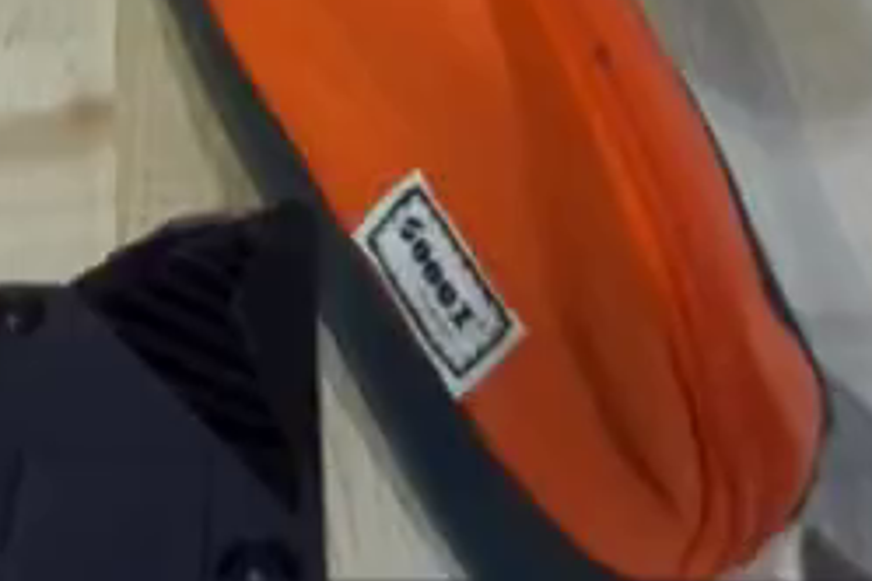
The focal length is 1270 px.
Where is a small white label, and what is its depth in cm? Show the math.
Position in the image: (464, 323)
Edge pixels: (382, 202), (493, 368)
Span in pixels = √((493 − 382)² + (368 − 202)²) = 200 px
Actual span ≈ 3.6 cm
Distance from the camera = focal length × actual span / span in pixels = 1270 × 3.6 / 200 = 22.9 cm
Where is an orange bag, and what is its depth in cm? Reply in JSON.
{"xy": [450, 92], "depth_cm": 21.6}
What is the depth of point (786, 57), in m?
0.31
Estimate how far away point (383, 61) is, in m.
0.23
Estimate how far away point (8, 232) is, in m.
0.28
